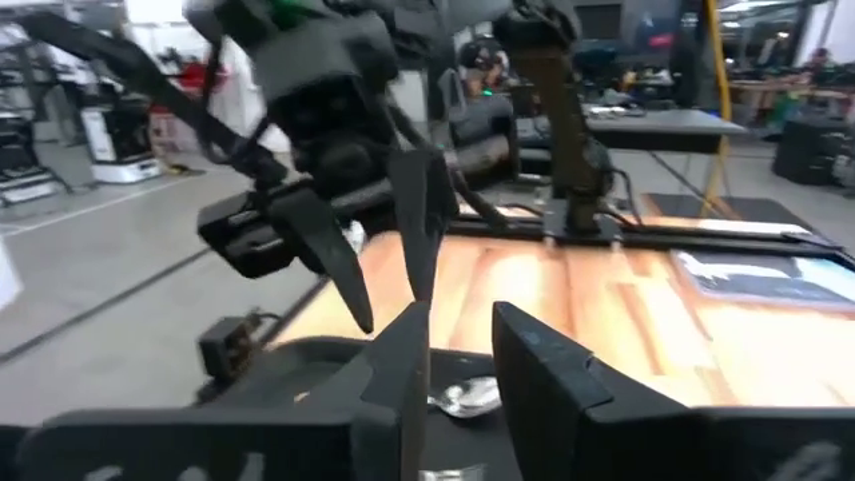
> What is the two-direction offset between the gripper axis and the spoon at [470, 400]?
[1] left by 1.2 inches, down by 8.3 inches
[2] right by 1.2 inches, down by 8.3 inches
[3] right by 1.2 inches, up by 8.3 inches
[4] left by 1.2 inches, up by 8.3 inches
2
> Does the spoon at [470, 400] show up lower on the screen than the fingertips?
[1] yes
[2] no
1
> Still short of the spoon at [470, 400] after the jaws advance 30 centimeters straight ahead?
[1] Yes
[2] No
2
